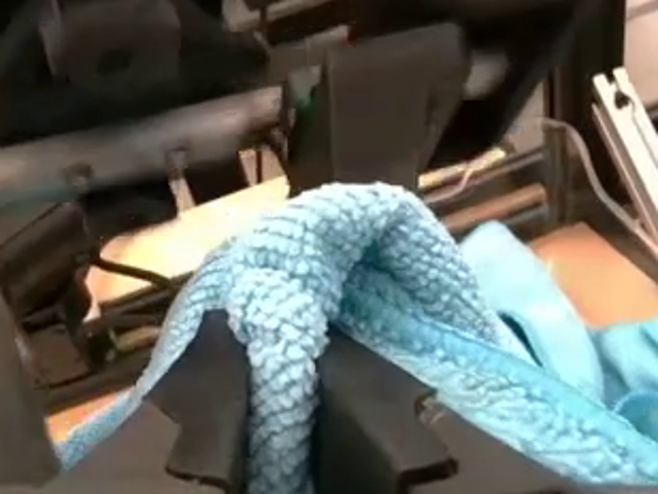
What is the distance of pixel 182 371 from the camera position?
0.080m

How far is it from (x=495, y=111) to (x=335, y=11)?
649 millimetres

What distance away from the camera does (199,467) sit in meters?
0.060

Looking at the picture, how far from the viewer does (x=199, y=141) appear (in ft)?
0.450

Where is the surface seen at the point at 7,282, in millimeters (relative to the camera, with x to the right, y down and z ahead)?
(-181, 20, 365)

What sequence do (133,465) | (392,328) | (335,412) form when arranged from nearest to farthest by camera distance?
(133,465) < (335,412) < (392,328)

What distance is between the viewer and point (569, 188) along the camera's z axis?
1.576ft

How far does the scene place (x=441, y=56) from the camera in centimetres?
12.7

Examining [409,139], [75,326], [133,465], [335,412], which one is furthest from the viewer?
[75,326]

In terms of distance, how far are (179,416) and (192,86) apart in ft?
0.274

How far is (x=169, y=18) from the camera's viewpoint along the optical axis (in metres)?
0.120

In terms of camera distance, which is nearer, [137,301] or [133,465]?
[133,465]

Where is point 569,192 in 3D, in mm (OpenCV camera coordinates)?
(153, -36, 482)

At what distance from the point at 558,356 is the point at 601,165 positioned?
7.65 inches

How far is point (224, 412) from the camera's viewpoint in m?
0.071

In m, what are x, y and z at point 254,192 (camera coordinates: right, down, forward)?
(-0.066, -0.047, 0.591)

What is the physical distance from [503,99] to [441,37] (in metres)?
0.039

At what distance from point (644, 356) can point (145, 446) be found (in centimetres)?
27.1

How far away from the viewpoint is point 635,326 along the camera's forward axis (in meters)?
0.311

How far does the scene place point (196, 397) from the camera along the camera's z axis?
74 mm

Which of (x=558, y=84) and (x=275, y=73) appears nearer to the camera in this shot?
(x=275, y=73)
